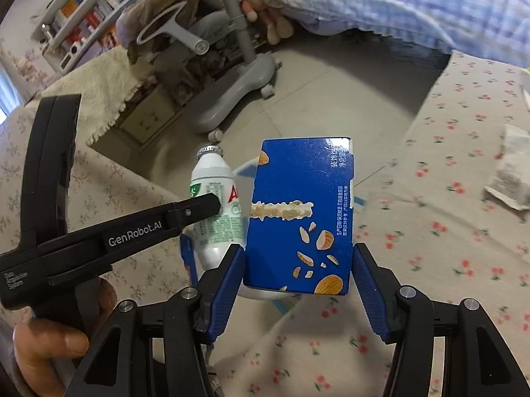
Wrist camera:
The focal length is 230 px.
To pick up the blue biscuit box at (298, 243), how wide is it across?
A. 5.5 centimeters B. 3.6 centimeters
A
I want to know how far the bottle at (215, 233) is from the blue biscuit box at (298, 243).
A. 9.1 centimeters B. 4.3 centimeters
A
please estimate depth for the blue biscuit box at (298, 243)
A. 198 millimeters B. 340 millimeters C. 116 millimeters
C
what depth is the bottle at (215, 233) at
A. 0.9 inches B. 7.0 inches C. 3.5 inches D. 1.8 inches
B
